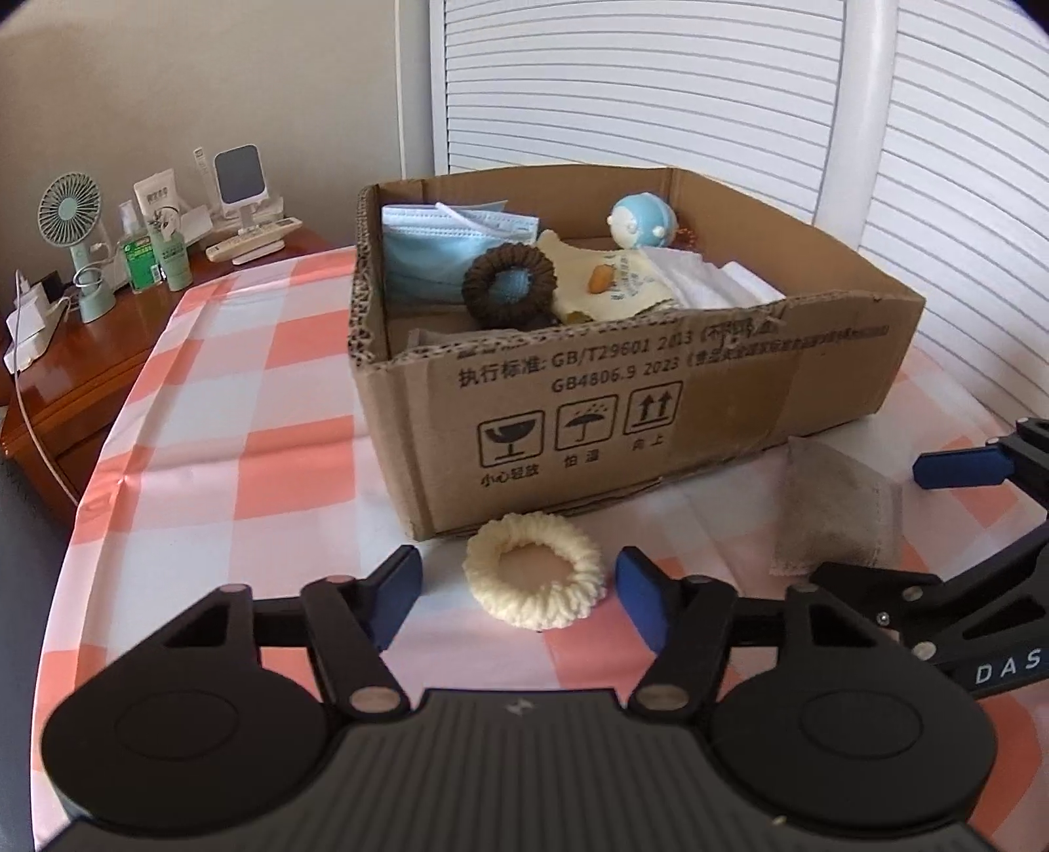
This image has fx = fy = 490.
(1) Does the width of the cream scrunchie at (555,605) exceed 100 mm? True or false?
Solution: False.
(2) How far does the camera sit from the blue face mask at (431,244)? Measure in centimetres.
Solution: 23.4 cm.
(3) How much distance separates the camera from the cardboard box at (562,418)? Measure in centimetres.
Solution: 14.7 cm.
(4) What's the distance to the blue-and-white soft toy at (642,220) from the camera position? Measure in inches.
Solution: 12.1 in.
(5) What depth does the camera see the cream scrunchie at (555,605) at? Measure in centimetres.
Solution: 14.6 cm.
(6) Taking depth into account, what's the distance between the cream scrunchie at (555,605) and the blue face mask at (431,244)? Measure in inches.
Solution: 7.2 in.
